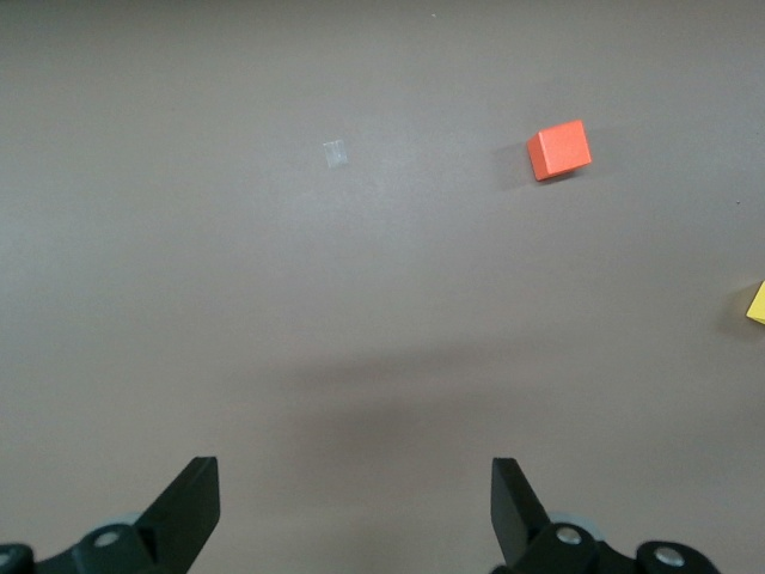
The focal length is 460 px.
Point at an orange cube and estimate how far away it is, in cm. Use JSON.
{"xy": [558, 150], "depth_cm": 50.7}
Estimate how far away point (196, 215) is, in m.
0.565
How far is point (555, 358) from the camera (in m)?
0.573
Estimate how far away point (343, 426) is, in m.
0.586
